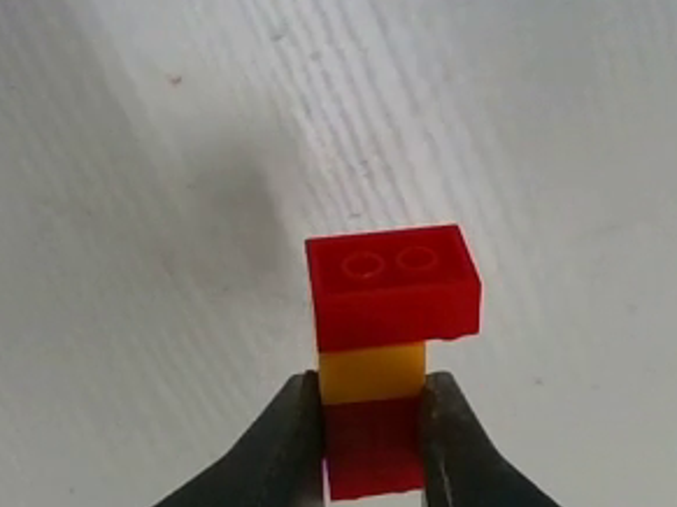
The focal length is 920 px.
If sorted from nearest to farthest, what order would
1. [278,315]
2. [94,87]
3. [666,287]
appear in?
[94,87], [278,315], [666,287]

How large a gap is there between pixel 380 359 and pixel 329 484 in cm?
4.0

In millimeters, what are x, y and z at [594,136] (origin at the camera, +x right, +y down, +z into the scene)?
(58, -27, 206)

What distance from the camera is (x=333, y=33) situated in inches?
7.33

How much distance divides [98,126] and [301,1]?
0.152 feet

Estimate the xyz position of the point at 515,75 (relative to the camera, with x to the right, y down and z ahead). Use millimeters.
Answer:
(38, -38, 197)

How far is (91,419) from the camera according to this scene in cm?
19.9

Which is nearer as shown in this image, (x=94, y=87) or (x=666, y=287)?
(x=94, y=87)

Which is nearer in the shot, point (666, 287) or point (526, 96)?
point (526, 96)

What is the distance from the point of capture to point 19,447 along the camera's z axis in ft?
0.65

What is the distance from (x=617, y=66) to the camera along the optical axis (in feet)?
0.66

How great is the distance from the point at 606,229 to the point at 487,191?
3.2cm

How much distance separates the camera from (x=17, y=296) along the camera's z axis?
18.8cm

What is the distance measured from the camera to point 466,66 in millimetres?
194

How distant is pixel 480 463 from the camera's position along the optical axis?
0.332ft

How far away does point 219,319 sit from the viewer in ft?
0.65

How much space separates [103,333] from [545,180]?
4.00 inches

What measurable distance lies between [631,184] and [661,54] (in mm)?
30

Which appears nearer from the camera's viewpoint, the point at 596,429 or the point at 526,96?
the point at 526,96

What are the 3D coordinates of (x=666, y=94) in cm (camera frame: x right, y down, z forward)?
(7.5, -3.7, 20.7)

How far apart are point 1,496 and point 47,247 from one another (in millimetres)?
57

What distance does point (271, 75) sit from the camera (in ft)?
0.61

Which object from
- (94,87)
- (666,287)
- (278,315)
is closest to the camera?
(94,87)
